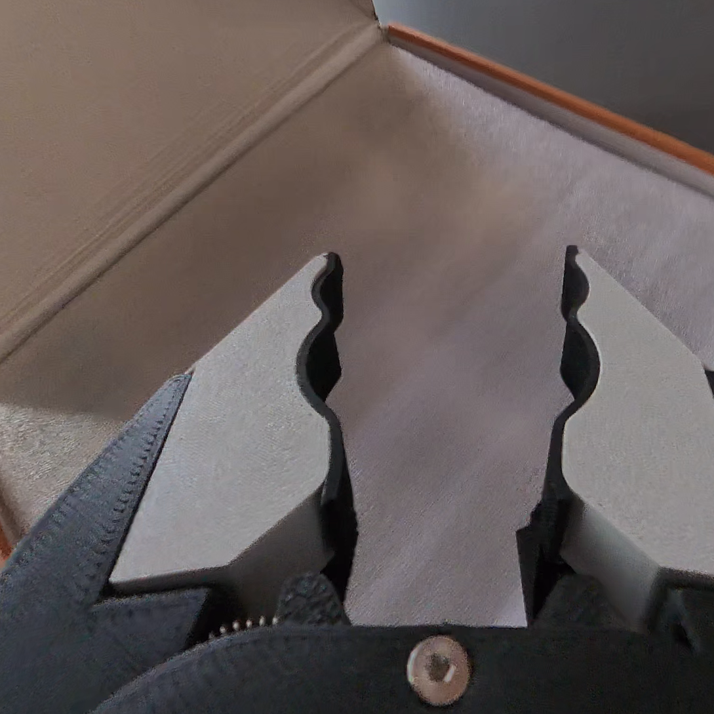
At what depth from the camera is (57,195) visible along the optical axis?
0.321 meters

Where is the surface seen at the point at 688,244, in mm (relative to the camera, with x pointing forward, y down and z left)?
(210, -50, -149)

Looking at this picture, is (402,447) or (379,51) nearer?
(402,447)

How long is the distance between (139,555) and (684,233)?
237 millimetres

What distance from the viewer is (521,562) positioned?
0.640 feet

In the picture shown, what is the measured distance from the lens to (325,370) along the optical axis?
109 mm

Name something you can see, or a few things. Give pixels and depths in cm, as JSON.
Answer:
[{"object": "dark table", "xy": [712, 0], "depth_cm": 34.1}]

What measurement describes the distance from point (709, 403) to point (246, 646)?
72 millimetres

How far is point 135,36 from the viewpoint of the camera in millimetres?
330

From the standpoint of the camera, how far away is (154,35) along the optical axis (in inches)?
12.96

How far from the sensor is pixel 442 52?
0.300 m

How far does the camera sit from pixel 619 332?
93mm

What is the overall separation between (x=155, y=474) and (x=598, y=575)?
0.062 m

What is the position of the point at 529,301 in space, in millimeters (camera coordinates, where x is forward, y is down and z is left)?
(228, -25, -79)

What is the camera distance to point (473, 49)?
15.85 inches

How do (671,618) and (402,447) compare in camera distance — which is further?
(402,447)

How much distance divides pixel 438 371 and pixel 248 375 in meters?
0.145
